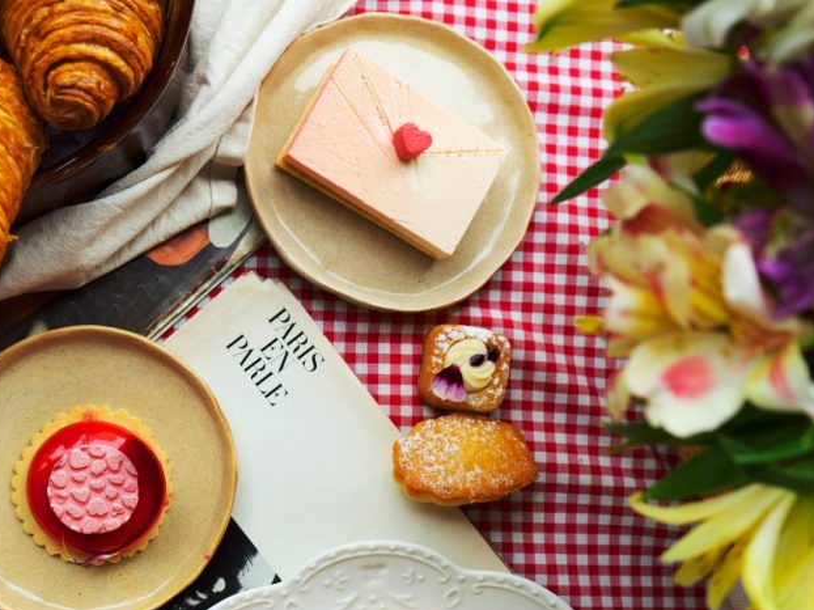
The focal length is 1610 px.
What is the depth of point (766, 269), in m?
0.58
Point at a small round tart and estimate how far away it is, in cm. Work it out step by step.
Pixel: (92, 486)
Endpoints: (58, 556), (127, 412)
Size in pixels = √((127 - 58)² + (556 - 412)²) = 160 px
True size ≈ 8.2 cm
Depth = focal length × true size / size in pixels = 1610 × 8.2 / 160 = 82.5 cm
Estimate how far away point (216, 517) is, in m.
0.83
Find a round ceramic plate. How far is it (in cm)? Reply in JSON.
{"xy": [22, 415], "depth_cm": 83.7}
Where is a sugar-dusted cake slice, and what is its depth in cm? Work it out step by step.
Pixel: (394, 156)
Endpoints: (310, 104), (478, 208)
Size in pixels = √((478 - 310)² + (208 - 104)²) = 198 px
True size ≈ 10.2 cm
Depth = focal length × true size / size in pixels = 1610 × 10.2 / 198 = 82.9 cm
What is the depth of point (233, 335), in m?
0.85
